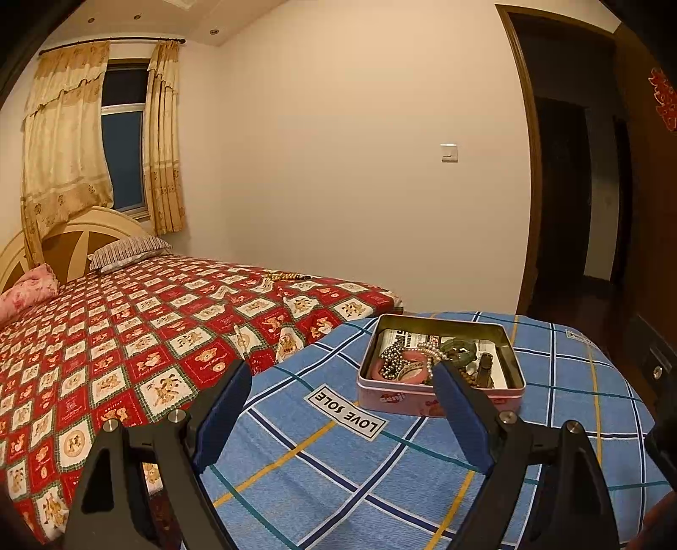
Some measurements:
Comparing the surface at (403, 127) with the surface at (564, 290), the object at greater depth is the surface at (564, 290).
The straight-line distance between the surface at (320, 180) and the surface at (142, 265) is 123.8 centimeters.
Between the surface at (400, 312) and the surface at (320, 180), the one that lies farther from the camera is the surface at (320, 180).
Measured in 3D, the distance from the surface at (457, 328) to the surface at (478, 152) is 113.2 centimeters.
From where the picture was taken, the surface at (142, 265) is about 121.9 centimeters away.
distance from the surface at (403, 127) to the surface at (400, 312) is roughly 108.2 centimeters
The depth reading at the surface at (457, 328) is 37.0 centimeters.
